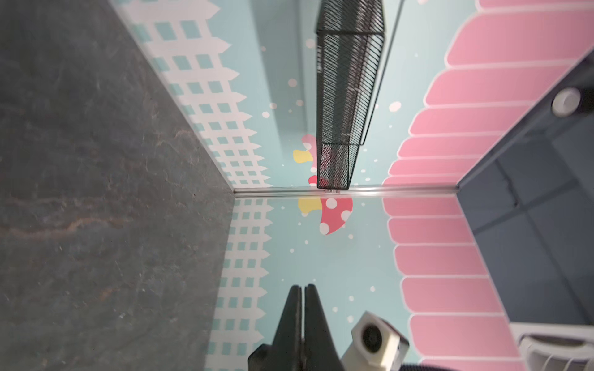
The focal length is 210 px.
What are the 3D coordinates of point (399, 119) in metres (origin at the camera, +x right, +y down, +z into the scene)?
(0.286, -0.161, 0.599)

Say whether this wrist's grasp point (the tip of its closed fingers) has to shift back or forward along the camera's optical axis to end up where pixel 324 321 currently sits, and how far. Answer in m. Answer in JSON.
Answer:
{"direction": "back", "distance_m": 0.024}

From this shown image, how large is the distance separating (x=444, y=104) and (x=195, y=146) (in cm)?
68.5

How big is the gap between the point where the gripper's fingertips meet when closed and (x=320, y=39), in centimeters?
26.9

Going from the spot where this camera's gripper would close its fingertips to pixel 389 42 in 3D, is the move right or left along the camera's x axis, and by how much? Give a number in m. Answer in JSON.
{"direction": "right", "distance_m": 0.185}

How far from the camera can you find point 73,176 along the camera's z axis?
0.27 metres

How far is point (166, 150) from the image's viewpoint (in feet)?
1.49

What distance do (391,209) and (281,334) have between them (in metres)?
0.88

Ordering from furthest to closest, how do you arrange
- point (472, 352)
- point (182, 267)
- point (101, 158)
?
point (472, 352) → point (182, 267) → point (101, 158)

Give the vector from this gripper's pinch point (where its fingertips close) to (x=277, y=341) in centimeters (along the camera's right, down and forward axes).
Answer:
(-0.7, -0.3, -2.8)

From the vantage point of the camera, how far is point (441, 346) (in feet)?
2.04

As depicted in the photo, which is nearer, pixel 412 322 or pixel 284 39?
pixel 284 39

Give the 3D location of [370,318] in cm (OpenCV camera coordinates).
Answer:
(6.8, 12.8, 20.3)

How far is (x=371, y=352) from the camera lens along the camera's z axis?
187mm

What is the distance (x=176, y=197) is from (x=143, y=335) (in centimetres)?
25.3

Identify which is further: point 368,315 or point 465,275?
point 465,275

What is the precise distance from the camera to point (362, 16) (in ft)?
0.86

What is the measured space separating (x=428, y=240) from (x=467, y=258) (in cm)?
12.9

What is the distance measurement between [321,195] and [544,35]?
713mm

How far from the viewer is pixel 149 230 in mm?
403

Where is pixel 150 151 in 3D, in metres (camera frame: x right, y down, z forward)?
(-0.297, -0.052, 0.409)

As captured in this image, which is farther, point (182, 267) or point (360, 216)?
point (360, 216)

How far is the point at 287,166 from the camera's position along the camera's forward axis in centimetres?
77.9

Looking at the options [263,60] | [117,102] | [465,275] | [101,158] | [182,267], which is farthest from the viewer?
[465,275]

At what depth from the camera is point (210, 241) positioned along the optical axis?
64.6 centimetres

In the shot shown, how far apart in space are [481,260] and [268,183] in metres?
0.83

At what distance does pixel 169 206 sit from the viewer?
18.10 inches
